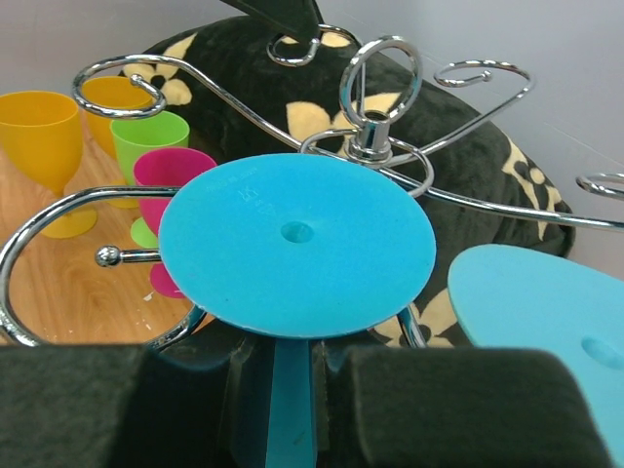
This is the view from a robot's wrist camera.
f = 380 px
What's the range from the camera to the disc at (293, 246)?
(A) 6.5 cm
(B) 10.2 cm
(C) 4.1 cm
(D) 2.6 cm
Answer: (B)
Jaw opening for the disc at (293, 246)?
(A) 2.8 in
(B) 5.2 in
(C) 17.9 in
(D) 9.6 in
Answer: (A)
